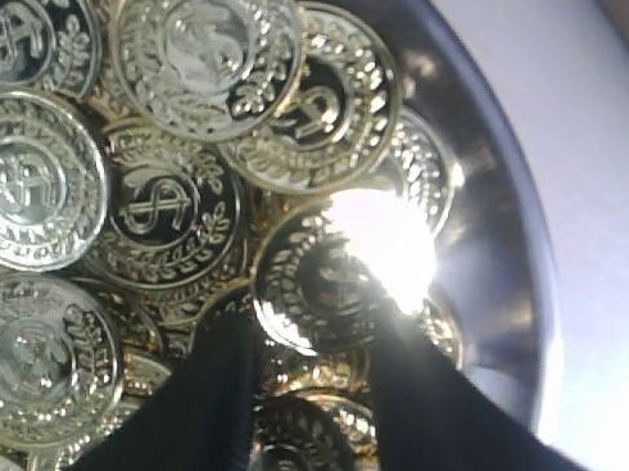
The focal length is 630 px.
Input: In this picture, how far from the camera is pixel [327, 37]?
Output: Approximately 103 mm
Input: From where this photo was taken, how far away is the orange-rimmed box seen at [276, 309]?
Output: I can't tell, because I don't see any orange-rimmed box.
Input: Estimate the distance between the camera and the plate seen at [502, 232].
Output: Approximately 113 mm
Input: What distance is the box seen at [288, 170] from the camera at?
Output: I can't see the box here.
